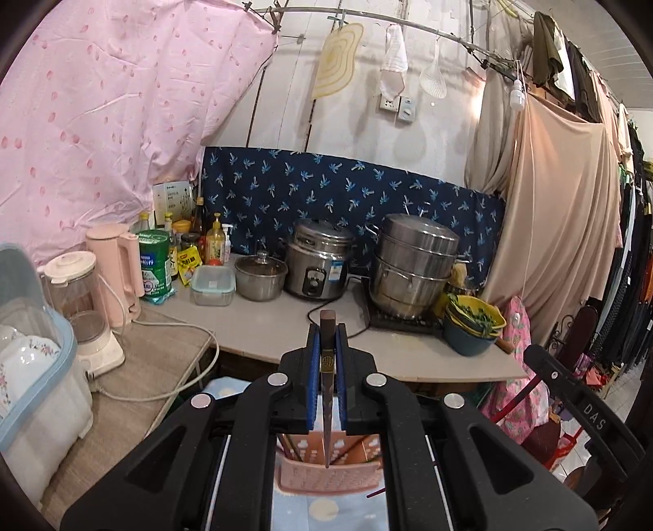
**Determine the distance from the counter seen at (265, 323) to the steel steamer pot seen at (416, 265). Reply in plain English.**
My estimate is 49.2 cm.

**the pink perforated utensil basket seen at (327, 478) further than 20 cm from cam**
Yep

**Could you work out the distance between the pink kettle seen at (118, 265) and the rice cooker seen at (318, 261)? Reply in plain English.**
It comes to 60.9 cm.

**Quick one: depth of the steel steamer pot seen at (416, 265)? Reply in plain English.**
73.6 cm or so.

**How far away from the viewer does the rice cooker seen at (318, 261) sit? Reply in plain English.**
It's about 83.6 cm away.

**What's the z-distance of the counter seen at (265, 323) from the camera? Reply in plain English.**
The depth is 72.7 cm.

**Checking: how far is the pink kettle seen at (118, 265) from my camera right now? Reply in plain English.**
Approximately 44.3 cm.

